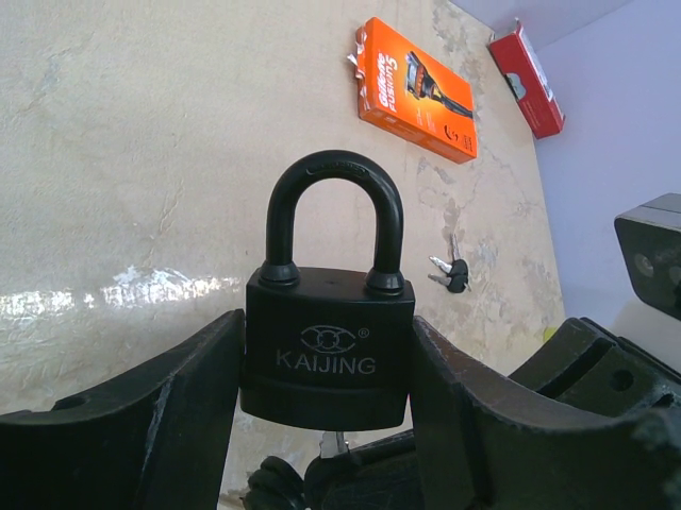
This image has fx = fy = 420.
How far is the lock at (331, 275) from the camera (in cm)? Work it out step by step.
Physical span ≈ 8.4 cm
Opposite edges: (322, 430), (340, 151)
Span in the image = √((340 - 322)² + (430 - 151)²) = 280 px
Distance from the camera = focal length · physical span / span in the image = 420 · 8.4 / 280 = 12.6 cm
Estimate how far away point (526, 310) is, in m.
0.575
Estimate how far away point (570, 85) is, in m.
0.693
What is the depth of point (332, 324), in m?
0.121
